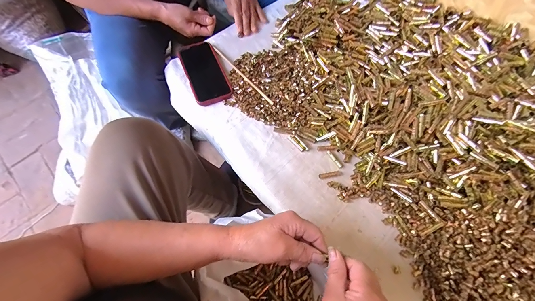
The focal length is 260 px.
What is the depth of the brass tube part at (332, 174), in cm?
49.2
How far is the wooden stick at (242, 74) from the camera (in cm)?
58.0
